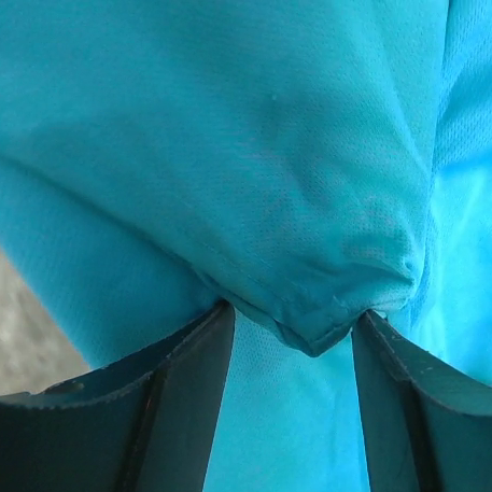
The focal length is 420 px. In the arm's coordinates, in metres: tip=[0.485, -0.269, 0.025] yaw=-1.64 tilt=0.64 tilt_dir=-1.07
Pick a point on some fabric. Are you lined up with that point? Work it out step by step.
Fabric: at (314, 162)
Where the gripper would land, going straight down: (288, 311)
Gap right in the picture ≈ 0.011 m
Gap up in the picture ≈ 0.052 m
Picture right, in the arm's axes = (cos(yaw), sin(yaw)) = (cos(-1.64), sin(-1.64)) = (-0.069, -0.998)
Picture up, in the arm's axes = (-sin(yaw), cos(yaw)) = (0.998, -0.069)
Move = gap right × picture right + gap up × picture up = 0.011 × (-0.069, -0.998) + 0.052 × (0.998, -0.069) = (0.051, -0.015) m
New position = tip + move = (0.485, -0.269) + (0.051, -0.015) = (0.536, -0.284) m
Length of the move = √(0.051² + (-0.015)²) = 0.053 m
Lined up (within 0.02 m)? 0.053 ≥ 0.02, so no
